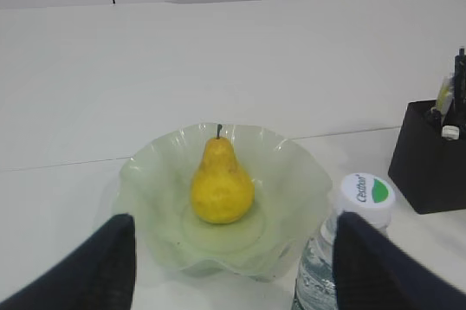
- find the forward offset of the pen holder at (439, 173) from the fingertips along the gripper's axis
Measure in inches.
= 11.6
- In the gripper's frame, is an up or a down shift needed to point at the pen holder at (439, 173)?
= down
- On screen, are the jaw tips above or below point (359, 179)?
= below
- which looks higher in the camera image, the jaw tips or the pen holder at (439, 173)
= the pen holder at (439, 173)
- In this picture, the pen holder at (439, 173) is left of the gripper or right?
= right
